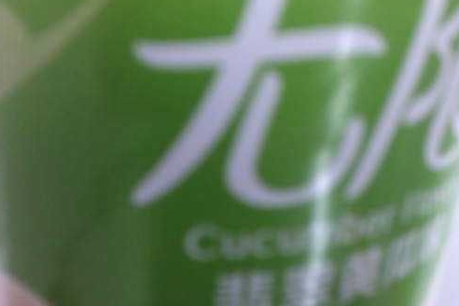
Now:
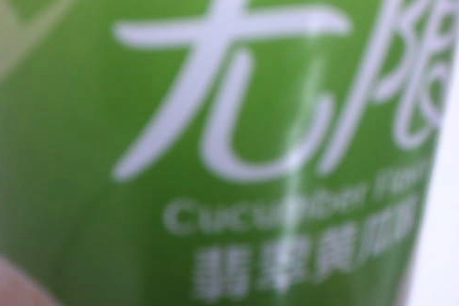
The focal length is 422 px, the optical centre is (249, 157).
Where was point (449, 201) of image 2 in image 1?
out of view
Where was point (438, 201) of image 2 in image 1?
out of view
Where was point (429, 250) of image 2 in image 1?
out of view
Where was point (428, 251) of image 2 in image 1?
out of view
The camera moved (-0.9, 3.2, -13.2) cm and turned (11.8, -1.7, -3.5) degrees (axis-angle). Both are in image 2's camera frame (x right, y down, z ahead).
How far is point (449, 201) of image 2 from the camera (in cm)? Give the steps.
Match in image 1: out of view, so can't triangulate
Depth by eye ≈ 23.4 cm
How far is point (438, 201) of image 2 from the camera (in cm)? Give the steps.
Match in image 1: out of view, so can't triangulate
Depth by eye ≈ 23.4 cm
